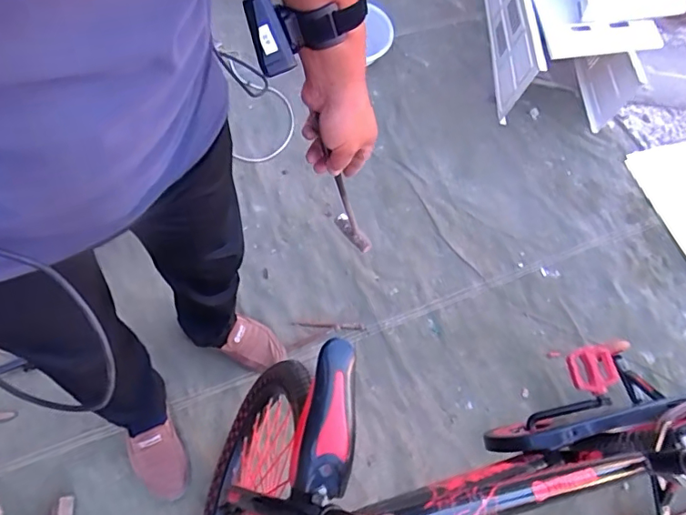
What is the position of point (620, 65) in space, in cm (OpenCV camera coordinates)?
(84.2, -58.5, 155.4)

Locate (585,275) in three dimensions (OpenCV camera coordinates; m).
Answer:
(0.654, 0.048, 1.379)

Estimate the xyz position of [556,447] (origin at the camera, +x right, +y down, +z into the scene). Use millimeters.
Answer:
(355, 316, 851)

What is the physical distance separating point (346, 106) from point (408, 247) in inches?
35.03

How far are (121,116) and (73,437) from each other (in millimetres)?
994

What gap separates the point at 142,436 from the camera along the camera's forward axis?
103.5 cm

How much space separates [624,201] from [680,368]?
52.9 centimetres

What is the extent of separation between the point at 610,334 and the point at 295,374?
2.814 ft

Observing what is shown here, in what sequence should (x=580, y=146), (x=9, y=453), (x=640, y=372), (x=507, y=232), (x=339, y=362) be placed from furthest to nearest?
(x=580, y=146), (x=507, y=232), (x=640, y=372), (x=9, y=453), (x=339, y=362)

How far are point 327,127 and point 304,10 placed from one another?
0.392 feet

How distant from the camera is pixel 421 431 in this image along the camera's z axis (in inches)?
45.71

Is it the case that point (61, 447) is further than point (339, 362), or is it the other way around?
point (61, 447)

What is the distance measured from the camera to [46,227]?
1.282ft

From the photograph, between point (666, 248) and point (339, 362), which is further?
point (666, 248)

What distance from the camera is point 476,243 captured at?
1408 mm

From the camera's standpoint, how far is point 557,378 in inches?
48.41

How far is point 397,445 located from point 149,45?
104.1cm

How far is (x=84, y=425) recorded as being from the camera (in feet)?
3.58

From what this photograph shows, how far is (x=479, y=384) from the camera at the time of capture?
4.015ft

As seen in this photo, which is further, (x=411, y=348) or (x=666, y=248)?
(x=666, y=248)

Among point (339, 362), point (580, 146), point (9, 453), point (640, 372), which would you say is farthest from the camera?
point (580, 146)

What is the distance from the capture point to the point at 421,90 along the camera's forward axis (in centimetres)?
157.5

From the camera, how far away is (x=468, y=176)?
1.48 m
